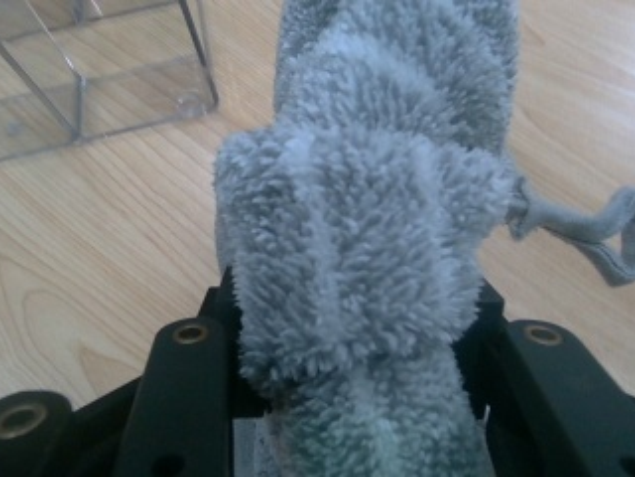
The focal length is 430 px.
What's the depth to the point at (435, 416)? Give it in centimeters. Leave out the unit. 7.1
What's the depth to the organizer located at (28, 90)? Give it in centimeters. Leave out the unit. 25.4
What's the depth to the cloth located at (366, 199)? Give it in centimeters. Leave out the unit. 7.1
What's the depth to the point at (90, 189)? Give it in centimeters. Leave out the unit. 22.1
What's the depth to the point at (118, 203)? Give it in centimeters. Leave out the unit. 21.6
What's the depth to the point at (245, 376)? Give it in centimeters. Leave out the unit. 7.3
